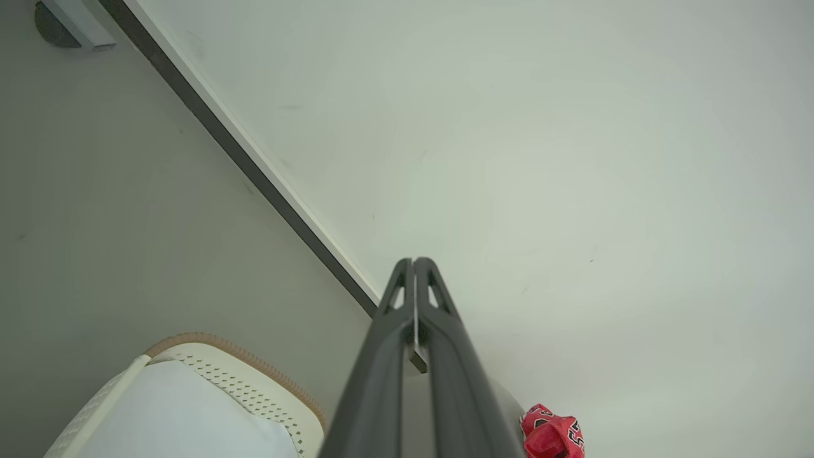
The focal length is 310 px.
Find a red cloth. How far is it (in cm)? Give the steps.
Location: (552, 431)
Edge pixels: (523, 430), (580, 430)
Size in the image = 580 - 523 = 57 px
Physical size ≈ 10.0 cm
Distance from the camera = focal length * physical size / size in the image = 310 * 10.0 / 57 = 54.4 cm
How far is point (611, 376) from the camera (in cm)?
93.1
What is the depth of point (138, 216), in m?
0.47
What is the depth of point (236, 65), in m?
0.55
